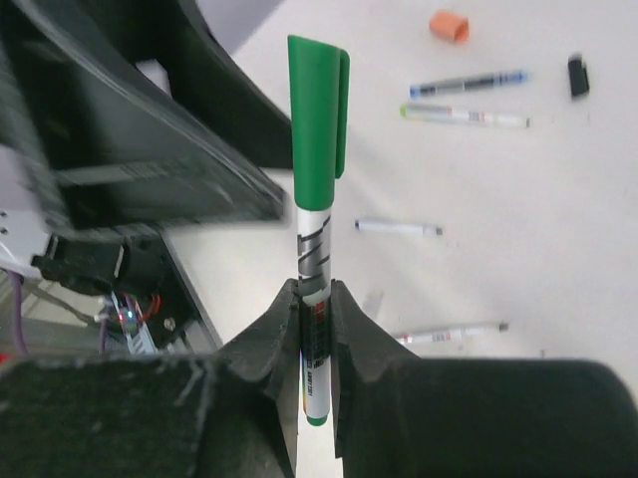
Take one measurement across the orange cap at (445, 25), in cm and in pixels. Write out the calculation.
Real size ≈ 4.6 cm
Opposite edges: (430, 19), (469, 34)
Size in the image = √((469 − 430)² + (34 − 19)²) = 42 px
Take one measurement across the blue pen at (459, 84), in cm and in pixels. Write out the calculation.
Real size ≈ 11.6 cm
Opposite edges: (409, 91), (528, 75)
Size in the image = √((528 − 409)² + (91 − 75)²) = 120 px
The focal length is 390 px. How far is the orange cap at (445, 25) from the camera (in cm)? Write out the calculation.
Distance from the camera = focal length × real size ÷ size in the image = 390 × 4.6 ÷ 42 = 42.7 cm
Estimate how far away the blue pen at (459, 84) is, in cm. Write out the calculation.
Distance from the camera = focal length × real size ÷ size in the image = 390 × 11.6 ÷ 120 = 37.7 cm
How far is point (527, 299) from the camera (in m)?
0.31
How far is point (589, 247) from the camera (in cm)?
30.3
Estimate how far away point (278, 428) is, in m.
0.06
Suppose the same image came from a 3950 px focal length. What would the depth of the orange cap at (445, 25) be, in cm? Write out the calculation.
Distance from the camera = focal length × real size ÷ size in the image = 3950 × 4.6 ÷ 42 = 432.6 cm
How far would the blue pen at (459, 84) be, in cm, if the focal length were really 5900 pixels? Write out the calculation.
Distance from the camera = focal length × real size ÷ size in the image = 5900 × 11.6 ÷ 120 = 570.3 cm
